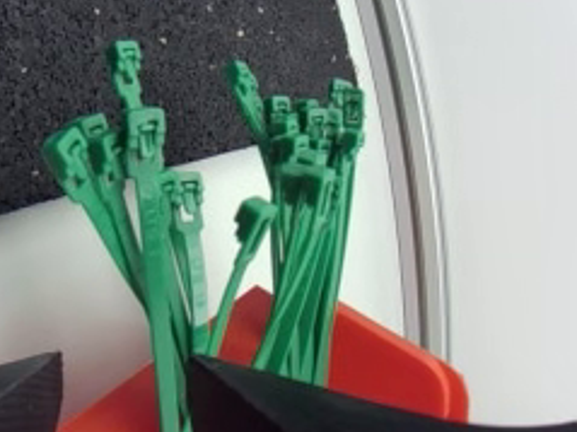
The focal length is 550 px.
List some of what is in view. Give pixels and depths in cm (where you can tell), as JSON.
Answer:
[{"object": "straight green plastic cable ties", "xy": [160, 249]}, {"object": "red plastic box", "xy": [385, 368], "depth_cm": 20.0}]

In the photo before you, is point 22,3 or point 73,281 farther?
point 73,281

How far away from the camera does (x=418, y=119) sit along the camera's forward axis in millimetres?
467

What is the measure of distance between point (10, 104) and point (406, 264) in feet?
1.34

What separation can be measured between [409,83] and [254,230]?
38.0cm

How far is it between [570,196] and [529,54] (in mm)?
128

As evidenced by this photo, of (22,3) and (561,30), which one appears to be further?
(561,30)

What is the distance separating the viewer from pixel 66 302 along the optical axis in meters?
0.19

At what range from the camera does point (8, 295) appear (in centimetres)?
16.5

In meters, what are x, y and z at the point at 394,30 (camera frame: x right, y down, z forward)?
(0.099, -0.158, 0.456)

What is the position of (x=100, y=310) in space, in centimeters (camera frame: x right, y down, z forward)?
(-7.1, 3.7, 19.9)

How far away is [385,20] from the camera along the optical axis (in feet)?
1.53

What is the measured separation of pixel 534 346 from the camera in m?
0.50

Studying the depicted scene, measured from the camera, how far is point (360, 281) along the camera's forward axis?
41.7 centimetres

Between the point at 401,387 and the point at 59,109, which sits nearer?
the point at 59,109

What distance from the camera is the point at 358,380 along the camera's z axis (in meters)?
0.20

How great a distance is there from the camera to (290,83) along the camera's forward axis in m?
0.31
